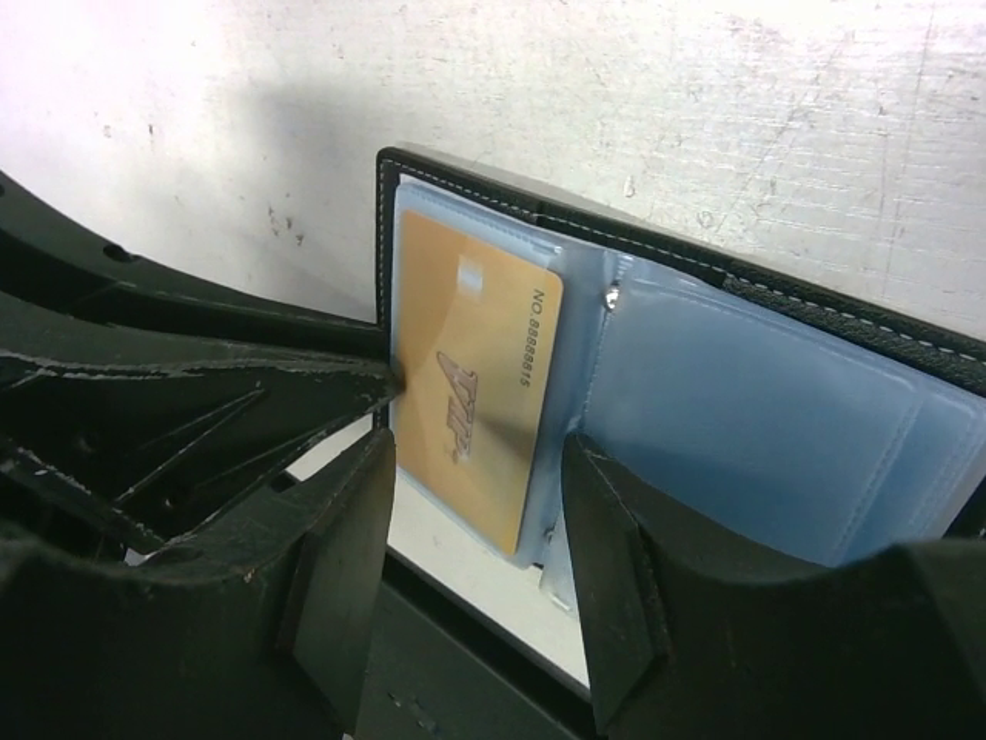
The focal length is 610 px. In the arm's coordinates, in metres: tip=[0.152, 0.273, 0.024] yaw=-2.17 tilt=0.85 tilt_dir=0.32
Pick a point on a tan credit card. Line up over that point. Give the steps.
Tan credit card: at (478, 309)
Spot straight below the gripper: (504, 429)
Error right in the image ≈ -0.009 m
Error up in the image ≈ 0.030 m
Image right, in the arm's axes = (cos(yaw), sin(yaw)) = (cos(-2.17), sin(-2.17)) = (-0.564, -0.826)
Image up, in the arm's axes = (-sin(yaw), cos(yaw)) = (0.826, -0.564)
Move = error right · image right + error up · image up = -0.009 · (-0.564, -0.826) + 0.030 · (0.826, -0.564) = (0.030, -0.009) m
Goal = tip + move = (0.152, 0.273) + (0.030, -0.009) = (0.182, 0.264) m
Distance to move = √(0.030² + (-0.009)²) = 0.031 m
Lined up to begin with (within 0.02 m)? 0.031 ≥ 0.02, so no
